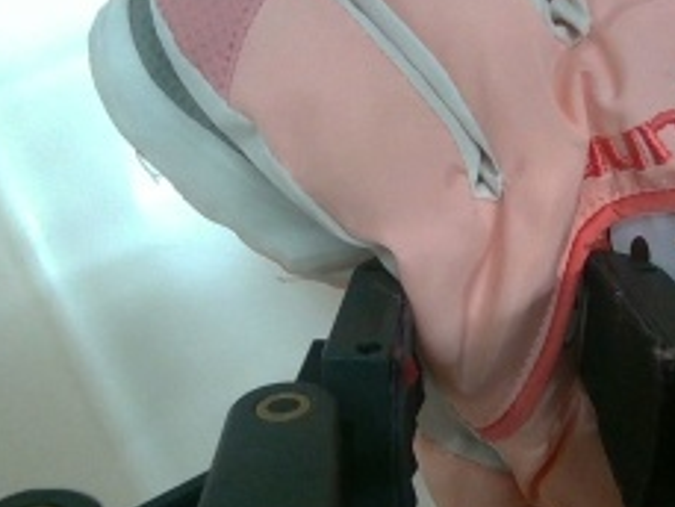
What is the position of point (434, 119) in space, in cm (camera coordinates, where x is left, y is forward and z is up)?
(-1.3, 8.6, 1.8)

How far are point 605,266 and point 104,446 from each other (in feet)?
0.454

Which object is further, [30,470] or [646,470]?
[30,470]

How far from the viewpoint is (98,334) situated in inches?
6.99

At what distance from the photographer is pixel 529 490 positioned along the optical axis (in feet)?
0.323

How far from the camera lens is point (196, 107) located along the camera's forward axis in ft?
0.292

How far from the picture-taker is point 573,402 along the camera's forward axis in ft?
0.309

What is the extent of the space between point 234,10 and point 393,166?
28 millimetres

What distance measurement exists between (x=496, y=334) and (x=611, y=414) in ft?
0.063

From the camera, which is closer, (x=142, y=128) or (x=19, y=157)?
(x=142, y=128)

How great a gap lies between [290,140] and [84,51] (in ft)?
0.421

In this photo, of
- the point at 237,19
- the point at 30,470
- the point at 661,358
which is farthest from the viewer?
the point at 30,470

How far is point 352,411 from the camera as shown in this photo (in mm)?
74

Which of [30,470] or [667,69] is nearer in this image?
[667,69]

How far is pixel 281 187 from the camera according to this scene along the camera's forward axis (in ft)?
0.291

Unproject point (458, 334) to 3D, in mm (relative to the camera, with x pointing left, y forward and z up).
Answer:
(-17, 89, -12)

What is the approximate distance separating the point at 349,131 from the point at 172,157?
0.087 feet

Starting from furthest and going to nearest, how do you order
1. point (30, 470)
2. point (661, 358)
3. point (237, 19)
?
point (30, 470), point (237, 19), point (661, 358)

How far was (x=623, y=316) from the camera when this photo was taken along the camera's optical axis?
7.6 centimetres

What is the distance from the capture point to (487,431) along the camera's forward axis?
9.5 cm

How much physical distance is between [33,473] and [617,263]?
0.153 m

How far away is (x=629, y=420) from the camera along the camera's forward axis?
7.4 cm

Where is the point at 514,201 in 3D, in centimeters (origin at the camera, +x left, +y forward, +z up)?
(-2.5, 8.7, 0.7)
